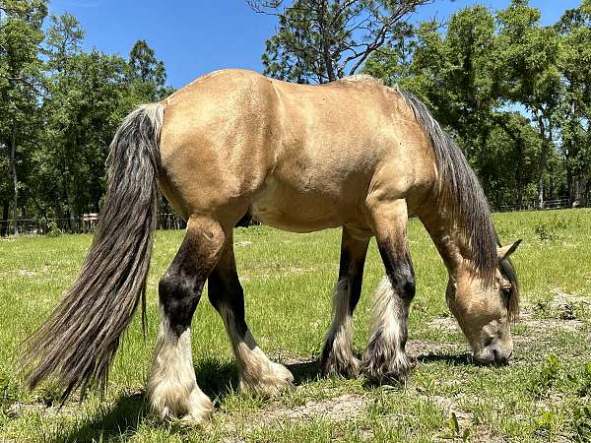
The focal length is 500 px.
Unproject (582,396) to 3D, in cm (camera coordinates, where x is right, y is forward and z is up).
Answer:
(209, 362, -127)

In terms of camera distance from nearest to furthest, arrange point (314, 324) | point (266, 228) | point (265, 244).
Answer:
point (314, 324)
point (265, 244)
point (266, 228)

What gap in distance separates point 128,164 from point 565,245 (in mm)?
13365

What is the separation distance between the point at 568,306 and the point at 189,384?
5470 millimetres

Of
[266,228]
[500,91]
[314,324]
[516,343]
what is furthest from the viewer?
[500,91]

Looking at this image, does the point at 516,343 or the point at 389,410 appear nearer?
the point at 389,410

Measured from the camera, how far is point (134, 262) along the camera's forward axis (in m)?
3.26

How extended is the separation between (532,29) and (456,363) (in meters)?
38.7

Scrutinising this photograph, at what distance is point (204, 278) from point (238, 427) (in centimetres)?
103

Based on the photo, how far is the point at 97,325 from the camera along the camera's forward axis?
3049mm

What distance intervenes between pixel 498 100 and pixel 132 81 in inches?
1279

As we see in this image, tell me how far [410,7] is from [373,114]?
77.5 ft

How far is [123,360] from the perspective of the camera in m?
4.83

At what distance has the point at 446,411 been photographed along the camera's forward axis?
3480 millimetres

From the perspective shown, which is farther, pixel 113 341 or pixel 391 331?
pixel 391 331

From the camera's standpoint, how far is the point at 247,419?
3529 millimetres

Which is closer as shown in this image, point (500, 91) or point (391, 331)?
point (391, 331)

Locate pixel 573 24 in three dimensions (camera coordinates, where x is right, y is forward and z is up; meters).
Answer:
(24.58, 43.97, 17.45)

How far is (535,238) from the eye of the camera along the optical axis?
15.9m

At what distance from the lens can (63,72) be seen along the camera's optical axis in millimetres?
38875

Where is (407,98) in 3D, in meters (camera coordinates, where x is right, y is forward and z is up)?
(1.03, 4.61, 1.13)

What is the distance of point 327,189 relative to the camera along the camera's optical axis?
13.0 feet

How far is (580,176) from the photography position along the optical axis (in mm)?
46188
